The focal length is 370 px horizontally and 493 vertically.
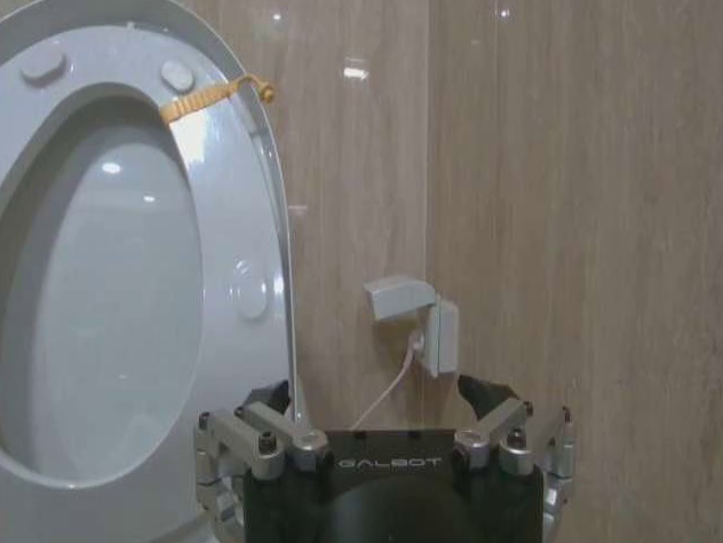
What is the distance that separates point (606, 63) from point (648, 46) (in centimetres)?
4.9

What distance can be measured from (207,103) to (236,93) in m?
0.03

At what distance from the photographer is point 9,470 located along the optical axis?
0.998 feet

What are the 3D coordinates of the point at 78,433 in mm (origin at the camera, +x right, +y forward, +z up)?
(-280, 362, -120)

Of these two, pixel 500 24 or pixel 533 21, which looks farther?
pixel 500 24

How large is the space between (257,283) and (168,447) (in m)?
0.13

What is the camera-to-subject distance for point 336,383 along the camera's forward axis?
2.335 feet

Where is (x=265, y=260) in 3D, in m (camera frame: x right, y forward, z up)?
(-0.094, 0.366, 0.008)

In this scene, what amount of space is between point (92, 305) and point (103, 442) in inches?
4.18

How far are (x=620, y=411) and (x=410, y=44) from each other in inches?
24.69

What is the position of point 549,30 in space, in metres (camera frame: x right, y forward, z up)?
(0.252, 0.491, 0.241)

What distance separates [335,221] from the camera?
724 mm

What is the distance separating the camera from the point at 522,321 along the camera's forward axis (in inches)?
22.04

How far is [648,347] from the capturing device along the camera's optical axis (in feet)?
1.18

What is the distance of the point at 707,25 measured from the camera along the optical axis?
303mm

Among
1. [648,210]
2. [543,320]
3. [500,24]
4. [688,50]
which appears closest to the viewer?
[688,50]

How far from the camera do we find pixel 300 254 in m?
0.71

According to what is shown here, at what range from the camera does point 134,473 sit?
11.92 inches

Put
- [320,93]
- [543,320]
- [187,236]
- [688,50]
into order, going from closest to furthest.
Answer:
1. [688,50]
2. [187,236]
3. [543,320]
4. [320,93]

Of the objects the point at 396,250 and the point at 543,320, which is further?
the point at 396,250

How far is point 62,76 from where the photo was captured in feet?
1.26

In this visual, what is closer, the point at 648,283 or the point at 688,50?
the point at 688,50

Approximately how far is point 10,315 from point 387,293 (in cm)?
46.4
